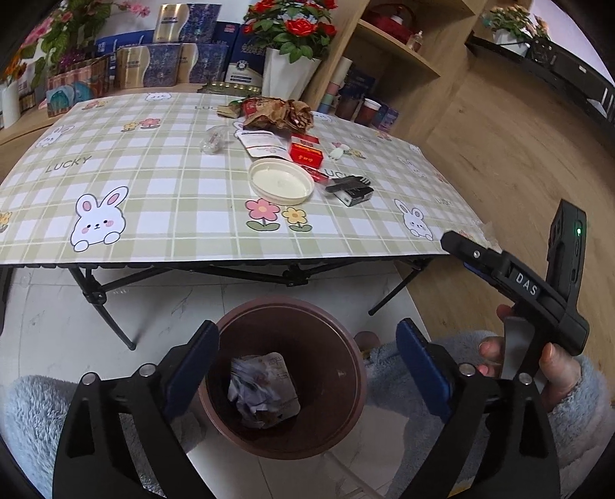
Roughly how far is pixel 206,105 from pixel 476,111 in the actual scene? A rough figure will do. 93 cm
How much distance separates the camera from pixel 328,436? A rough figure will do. 28 cm
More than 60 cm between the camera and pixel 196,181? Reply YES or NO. NO
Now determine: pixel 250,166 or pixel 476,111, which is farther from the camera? pixel 476,111
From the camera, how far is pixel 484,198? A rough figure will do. 65 cm
